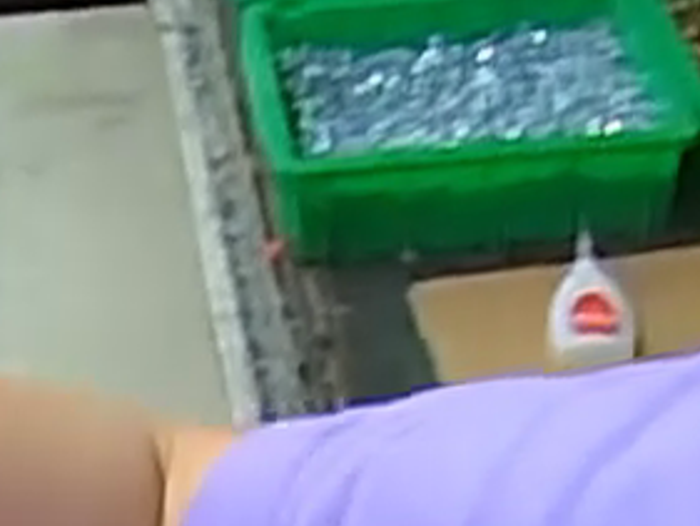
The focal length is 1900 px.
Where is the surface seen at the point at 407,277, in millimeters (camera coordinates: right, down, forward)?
(32, 8, 1048)

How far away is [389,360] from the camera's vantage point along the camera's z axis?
103.0 centimetres

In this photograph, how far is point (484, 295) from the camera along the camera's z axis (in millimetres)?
1034

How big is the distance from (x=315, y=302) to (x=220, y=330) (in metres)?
0.054

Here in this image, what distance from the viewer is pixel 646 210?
1078 millimetres

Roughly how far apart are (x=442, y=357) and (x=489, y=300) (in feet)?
0.133

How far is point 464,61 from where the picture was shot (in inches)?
44.65

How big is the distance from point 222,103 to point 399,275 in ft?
0.693

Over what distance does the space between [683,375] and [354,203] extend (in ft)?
2.415

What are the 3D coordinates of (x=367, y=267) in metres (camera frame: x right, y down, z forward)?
(0.010, 0.003, 1.076)

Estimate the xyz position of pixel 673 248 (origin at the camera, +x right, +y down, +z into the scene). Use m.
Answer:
(0.179, -0.008, 1.047)

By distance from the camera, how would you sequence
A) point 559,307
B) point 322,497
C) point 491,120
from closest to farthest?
point 322,497
point 559,307
point 491,120

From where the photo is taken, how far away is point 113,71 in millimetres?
1197

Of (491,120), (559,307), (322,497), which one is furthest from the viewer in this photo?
(491,120)

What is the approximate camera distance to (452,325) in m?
1.033

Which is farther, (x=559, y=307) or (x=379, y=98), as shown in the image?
(x=379, y=98)

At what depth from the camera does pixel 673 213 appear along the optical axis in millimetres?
1076

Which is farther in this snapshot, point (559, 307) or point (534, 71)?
point (534, 71)

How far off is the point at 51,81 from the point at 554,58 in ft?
1.028

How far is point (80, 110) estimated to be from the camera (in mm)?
1170

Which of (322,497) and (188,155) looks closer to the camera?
(322,497)

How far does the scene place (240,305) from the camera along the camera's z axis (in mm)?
1046

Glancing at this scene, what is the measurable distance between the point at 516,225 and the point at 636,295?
3.57 inches
